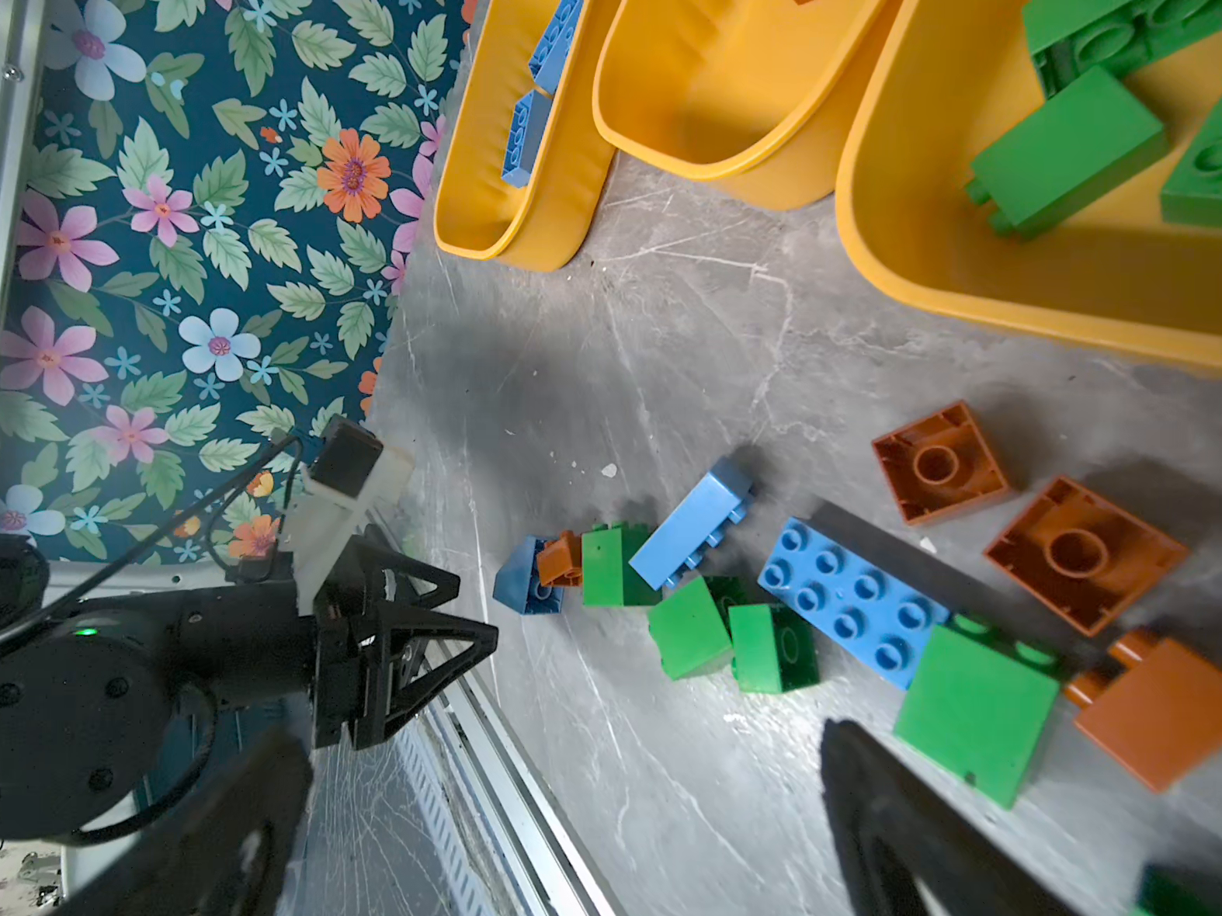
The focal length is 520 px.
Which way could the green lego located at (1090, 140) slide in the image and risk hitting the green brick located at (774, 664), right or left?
left
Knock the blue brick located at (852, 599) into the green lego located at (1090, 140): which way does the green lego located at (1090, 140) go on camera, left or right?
right
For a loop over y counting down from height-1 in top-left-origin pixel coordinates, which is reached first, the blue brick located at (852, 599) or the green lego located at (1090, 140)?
the blue brick
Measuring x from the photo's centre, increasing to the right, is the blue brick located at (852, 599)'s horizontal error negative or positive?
positive
